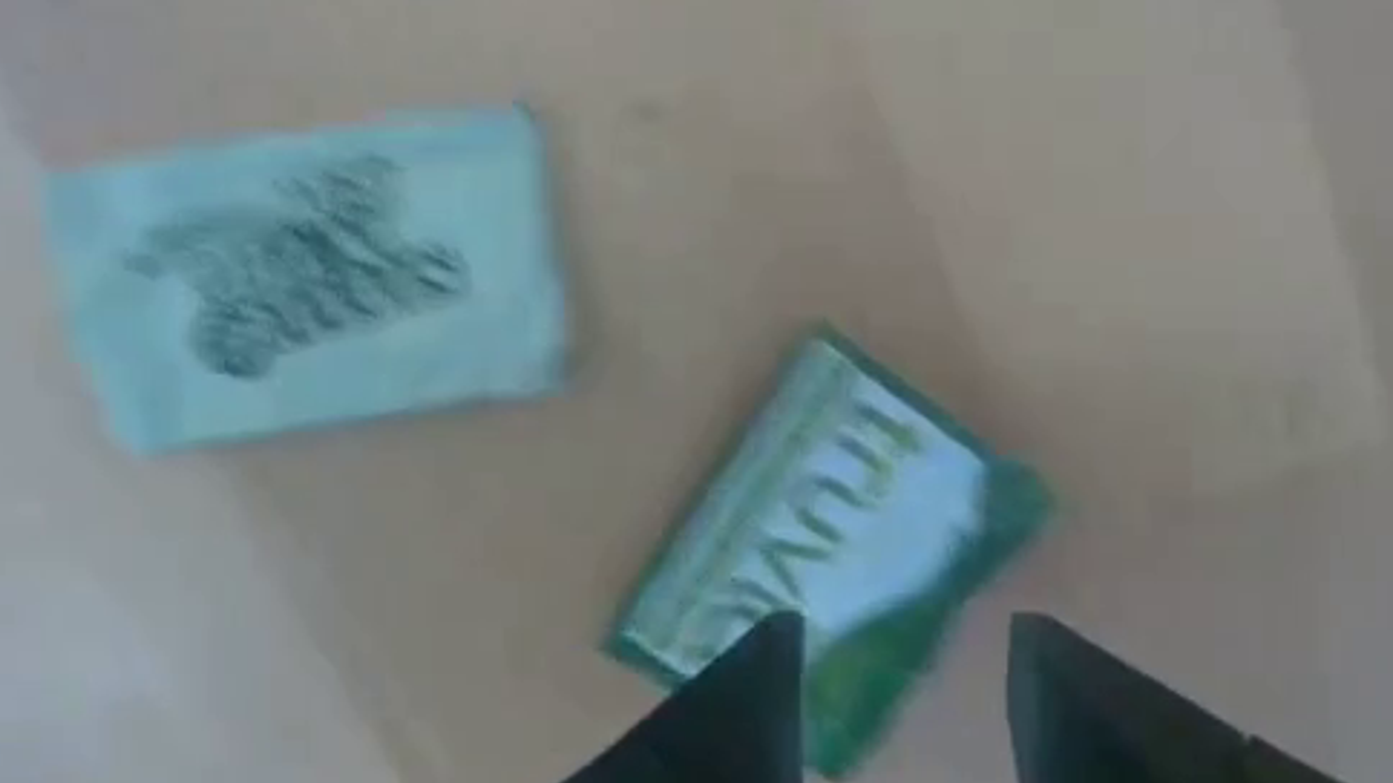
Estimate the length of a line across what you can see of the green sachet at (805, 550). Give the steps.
True size ≈ 3.7 cm
Endpoints: (712, 484), (939, 647)
Size in the image = √((939 − 712)² + (647 − 484)²) = 279 px
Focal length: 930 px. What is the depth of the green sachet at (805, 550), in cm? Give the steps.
Distance from the camera = focal length × true size ÷ size in the image = 930 × 3.7 ÷ 279 = 12.3 cm
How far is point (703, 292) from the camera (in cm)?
11.2
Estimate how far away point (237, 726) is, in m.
0.127
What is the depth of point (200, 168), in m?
0.108
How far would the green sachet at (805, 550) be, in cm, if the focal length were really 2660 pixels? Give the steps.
Distance from the camera = focal length × true size ÷ size in the image = 2660 × 3.7 ÷ 279 = 35.3 cm
